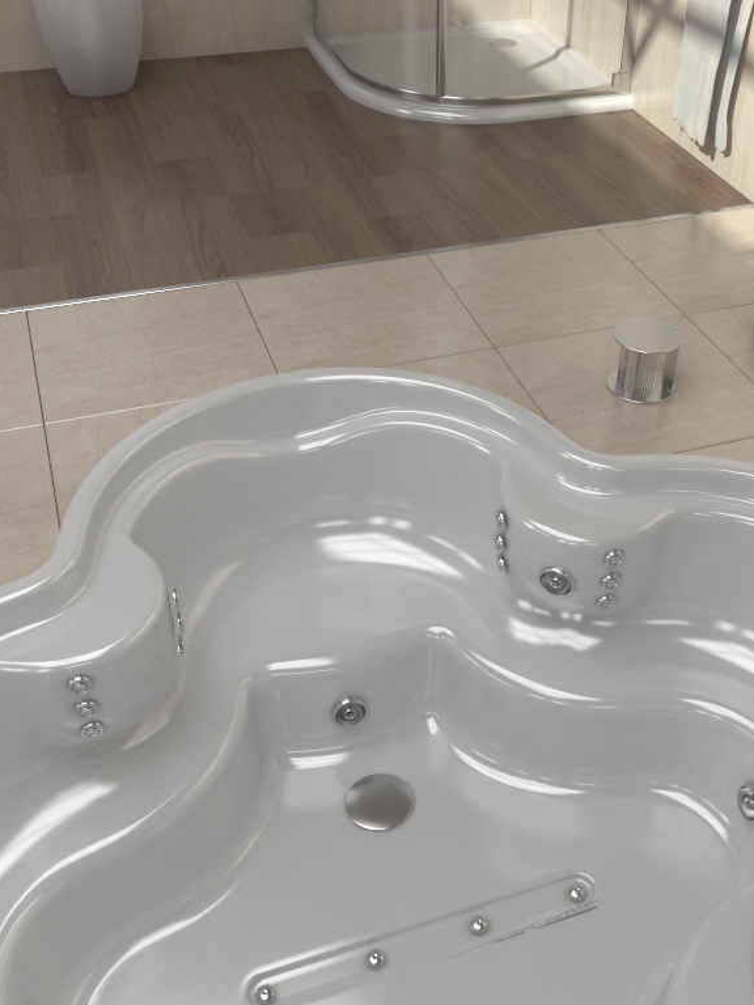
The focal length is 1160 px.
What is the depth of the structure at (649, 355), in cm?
254.3
